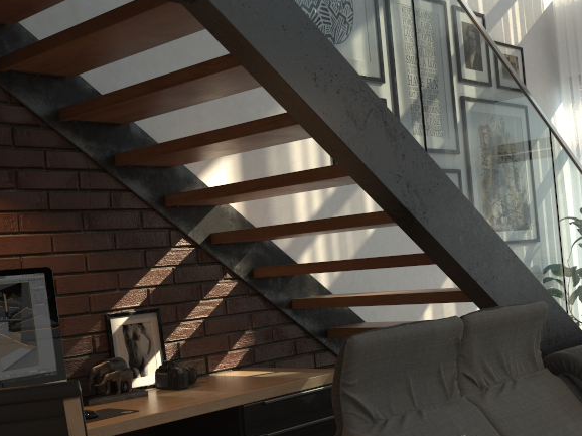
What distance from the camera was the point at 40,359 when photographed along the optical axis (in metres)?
3.22

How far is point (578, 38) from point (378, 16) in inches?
154

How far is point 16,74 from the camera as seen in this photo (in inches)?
136

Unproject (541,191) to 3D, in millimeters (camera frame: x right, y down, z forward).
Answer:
(1142, -119, 4068)

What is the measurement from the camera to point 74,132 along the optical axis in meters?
3.62

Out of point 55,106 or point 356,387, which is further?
point 55,106

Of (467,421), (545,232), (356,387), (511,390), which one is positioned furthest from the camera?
(545,232)

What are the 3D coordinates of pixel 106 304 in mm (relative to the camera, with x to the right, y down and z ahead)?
(-758, 356, 3666)

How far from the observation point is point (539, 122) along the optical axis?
412cm

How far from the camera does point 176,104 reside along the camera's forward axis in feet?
11.3

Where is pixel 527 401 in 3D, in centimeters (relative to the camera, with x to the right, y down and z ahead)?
(88, 68, 330)

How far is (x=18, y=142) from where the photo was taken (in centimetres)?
345

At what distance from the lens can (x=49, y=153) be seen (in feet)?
11.6

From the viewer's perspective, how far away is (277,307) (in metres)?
4.38

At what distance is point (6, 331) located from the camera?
124 inches

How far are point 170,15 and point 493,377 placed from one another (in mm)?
1737

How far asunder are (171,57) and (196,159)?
57 cm

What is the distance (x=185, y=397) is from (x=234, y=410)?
0.62 ft

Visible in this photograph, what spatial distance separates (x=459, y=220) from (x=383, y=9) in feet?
2.80

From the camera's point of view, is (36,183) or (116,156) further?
(116,156)

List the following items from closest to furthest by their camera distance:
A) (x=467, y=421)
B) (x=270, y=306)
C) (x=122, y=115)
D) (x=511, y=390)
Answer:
(x=467, y=421) < (x=511, y=390) < (x=122, y=115) < (x=270, y=306)

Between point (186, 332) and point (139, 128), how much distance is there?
921 mm

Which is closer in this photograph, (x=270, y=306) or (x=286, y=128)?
(x=286, y=128)
